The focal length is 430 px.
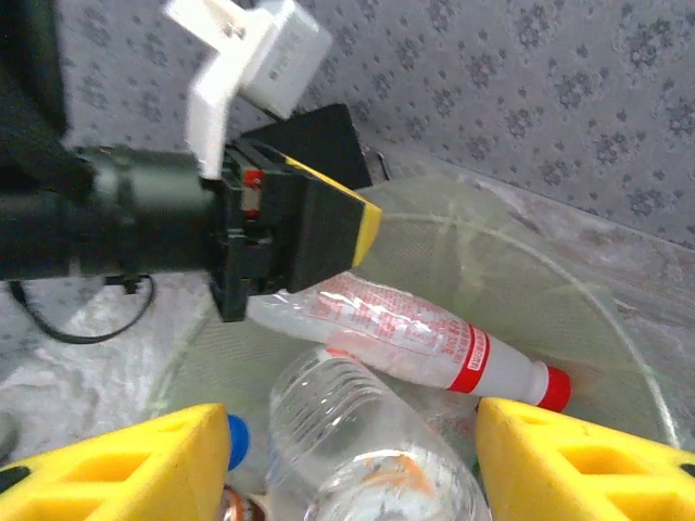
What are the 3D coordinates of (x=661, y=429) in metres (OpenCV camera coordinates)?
(0.142, 0.076, 0.190)

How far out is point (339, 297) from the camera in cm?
24.1

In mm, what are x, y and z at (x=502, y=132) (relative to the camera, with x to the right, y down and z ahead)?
(216, -180, 594)

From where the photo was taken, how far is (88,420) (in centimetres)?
56.5

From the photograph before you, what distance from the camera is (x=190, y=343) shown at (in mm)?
261

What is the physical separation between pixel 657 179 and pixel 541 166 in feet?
0.460

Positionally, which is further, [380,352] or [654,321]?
[654,321]

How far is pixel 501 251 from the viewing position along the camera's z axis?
0.824 feet

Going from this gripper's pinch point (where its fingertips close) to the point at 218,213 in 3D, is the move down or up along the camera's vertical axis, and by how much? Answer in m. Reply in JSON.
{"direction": "up", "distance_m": 0.056}

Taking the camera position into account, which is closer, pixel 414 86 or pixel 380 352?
pixel 380 352

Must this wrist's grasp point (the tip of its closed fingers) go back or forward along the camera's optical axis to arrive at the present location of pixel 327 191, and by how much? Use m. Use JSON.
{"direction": "forward", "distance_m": 0.101}

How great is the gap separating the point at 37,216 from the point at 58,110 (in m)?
0.040

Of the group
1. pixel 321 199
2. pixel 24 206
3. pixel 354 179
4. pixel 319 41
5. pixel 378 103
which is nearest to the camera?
pixel 24 206

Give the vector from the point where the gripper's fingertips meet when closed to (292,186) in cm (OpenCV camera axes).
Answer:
(-2.6, -6.9, 9.6)

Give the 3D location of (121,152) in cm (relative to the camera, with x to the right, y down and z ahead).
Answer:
(-9.5, -4.5, 17.5)

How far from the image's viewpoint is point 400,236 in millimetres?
282

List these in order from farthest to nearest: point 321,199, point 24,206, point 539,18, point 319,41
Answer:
1. point 539,18
2. point 321,199
3. point 319,41
4. point 24,206

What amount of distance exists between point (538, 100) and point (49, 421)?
30.43 inches

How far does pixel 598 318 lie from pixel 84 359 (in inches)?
26.55

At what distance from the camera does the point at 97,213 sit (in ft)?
0.525

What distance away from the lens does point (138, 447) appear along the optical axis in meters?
0.071

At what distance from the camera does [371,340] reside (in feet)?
0.794

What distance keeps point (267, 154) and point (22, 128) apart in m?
0.108

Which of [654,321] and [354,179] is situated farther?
[354,179]

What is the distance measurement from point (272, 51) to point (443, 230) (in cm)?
14.8

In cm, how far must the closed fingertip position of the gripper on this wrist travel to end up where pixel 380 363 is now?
15.5

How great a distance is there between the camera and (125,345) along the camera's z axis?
0.623m
